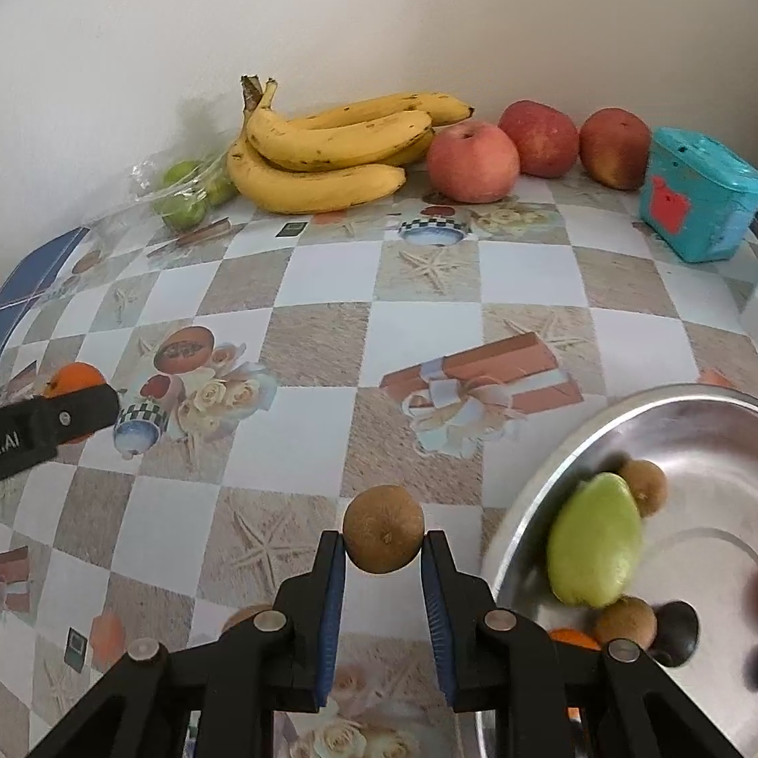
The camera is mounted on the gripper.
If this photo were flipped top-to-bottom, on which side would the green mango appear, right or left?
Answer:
right
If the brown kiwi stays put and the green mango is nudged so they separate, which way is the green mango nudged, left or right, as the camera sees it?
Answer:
right
